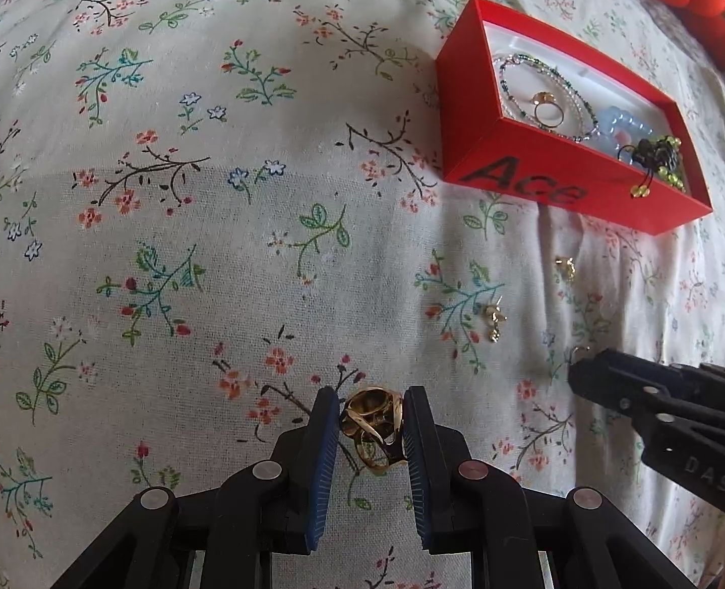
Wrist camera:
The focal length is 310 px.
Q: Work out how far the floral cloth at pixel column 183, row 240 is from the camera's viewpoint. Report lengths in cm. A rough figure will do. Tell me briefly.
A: Depth: 13 centimetres.
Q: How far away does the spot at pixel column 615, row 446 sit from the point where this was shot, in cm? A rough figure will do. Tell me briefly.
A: Somewhere near 16 centimetres.
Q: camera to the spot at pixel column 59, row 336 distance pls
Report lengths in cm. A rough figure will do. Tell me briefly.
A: It's about 11 centimetres away.
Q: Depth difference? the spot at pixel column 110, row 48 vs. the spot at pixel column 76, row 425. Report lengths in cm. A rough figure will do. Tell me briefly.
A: About 3 centimetres further away.
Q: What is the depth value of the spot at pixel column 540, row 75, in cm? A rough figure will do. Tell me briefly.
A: It's 17 centimetres away.
